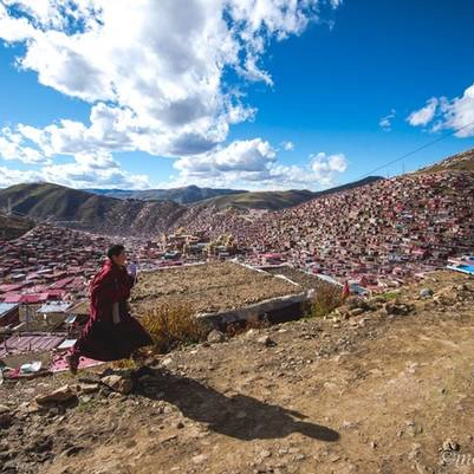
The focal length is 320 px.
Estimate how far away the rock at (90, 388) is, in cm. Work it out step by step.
Edge pixels: (78, 386), (99, 387)
True size ≈ 25.3 cm
Size in the image = √((99 − 78)² + (387 − 386)²) = 21 px
Depth = focal length × true size / size in the image = 320 × 25.3 / 21 = 385.5 cm
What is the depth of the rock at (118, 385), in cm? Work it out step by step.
Edge pixels: (100, 379), (132, 387)
True size ≈ 38.9 cm
Size in the image = √((132 − 100)² + (387 − 379)²) = 33 px
Depth = focal length × true size / size in the image = 320 × 38.9 / 33 = 377.2 cm
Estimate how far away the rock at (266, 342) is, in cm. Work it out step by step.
Edge pixels: (257, 338), (276, 344)
True size ≈ 30.6 cm
Size in the image = √((276 − 257)² + (344 − 338)²) = 20 px
Depth = focal length × true size / size in the image = 320 × 30.6 / 20 = 489.6 cm
